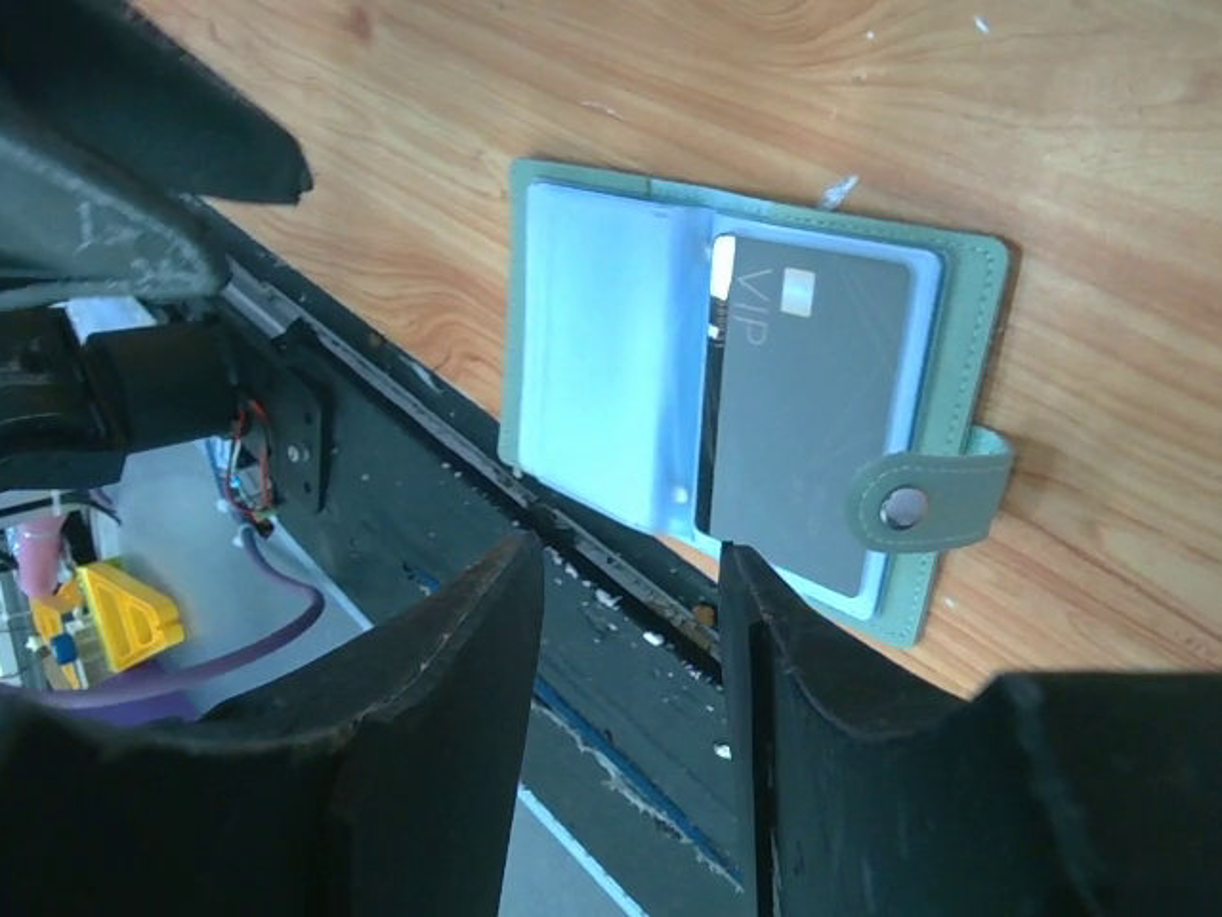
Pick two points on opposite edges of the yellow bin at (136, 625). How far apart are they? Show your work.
Actual size ≈ 7.7 cm
Opposite edges: (120, 570), (149, 657)
Size in pixels = √((149 - 120)² + (657 - 570)²) = 92 px
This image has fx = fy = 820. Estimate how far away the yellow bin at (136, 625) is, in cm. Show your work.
Distance = focal length · actual size / size in pixels = 820 · 7.7 / 92 = 68.6 cm
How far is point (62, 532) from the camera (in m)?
0.80
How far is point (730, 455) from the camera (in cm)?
22.4
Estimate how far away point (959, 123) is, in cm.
17.3
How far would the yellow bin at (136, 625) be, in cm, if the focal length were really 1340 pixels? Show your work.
Distance = focal length · actual size / size in pixels = 1340 · 7.7 / 92 = 112.2 cm
